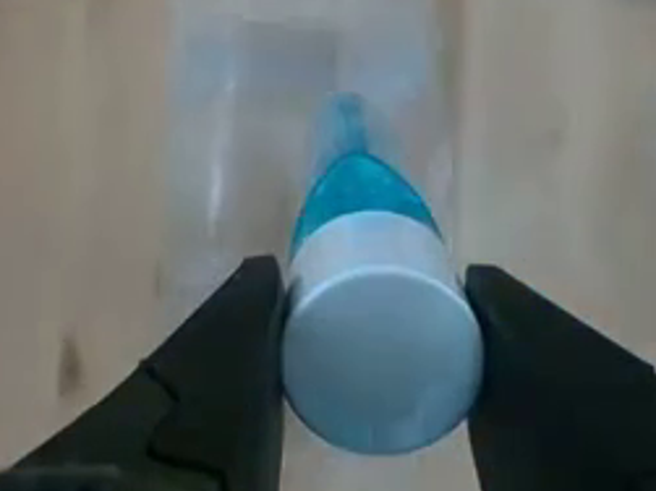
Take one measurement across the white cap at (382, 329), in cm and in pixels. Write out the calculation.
Real size ≈ 2.8 cm
Endpoints: (382, 212), (382, 453)
Apparent size = 453 - 212 = 241 px
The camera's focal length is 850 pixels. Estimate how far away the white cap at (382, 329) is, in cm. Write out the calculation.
Distance from the camera = focal length * real size / apparent size = 850 * 2.8 / 241 = 9.9 cm
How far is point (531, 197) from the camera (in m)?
0.29
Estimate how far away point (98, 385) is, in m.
0.29
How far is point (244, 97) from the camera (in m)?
0.30
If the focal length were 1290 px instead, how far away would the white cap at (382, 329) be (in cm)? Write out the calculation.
Distance from the camera = focal length * real size / apparent size = 1290 * 2.8 / 241 = 15.0 cm
